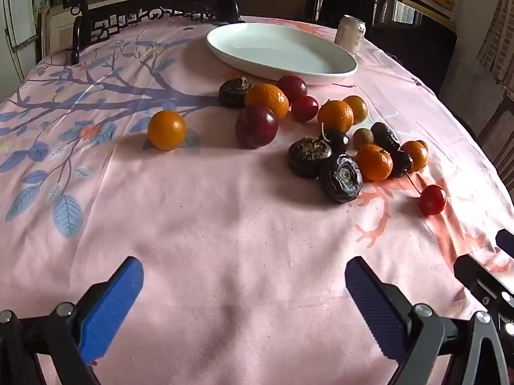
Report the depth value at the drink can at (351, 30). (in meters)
0.441
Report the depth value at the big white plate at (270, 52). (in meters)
0.394
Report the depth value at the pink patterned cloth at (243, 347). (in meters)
0.122
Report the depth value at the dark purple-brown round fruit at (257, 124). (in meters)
0.213
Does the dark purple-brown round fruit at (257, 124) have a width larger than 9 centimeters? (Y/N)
N
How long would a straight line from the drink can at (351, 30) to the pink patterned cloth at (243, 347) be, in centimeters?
60.0
